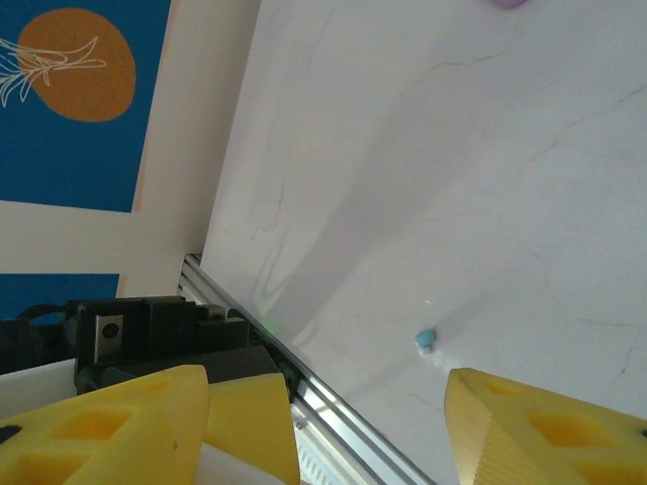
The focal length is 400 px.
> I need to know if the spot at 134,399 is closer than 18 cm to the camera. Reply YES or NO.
YES
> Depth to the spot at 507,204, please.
36.7 cm
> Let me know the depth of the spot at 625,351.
29.8 cm
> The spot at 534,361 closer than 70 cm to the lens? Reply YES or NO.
YES
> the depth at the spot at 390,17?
47.9 cm
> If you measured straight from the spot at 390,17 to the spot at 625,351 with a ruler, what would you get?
42.5 cm
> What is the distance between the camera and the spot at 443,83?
42.2 cm
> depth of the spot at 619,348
30.0 cm
